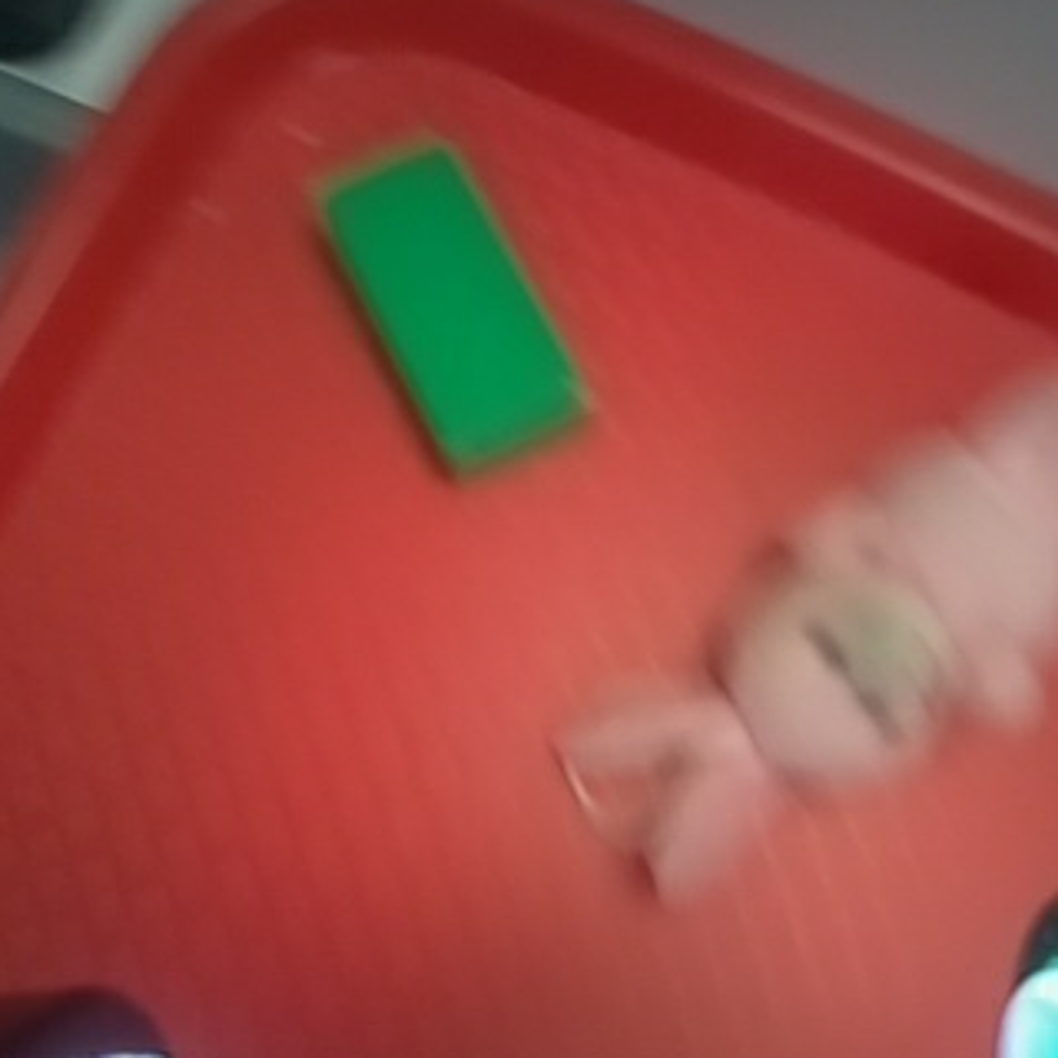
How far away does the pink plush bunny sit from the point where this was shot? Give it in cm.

18.3 centimeters

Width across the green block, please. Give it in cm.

2.8 centimeters

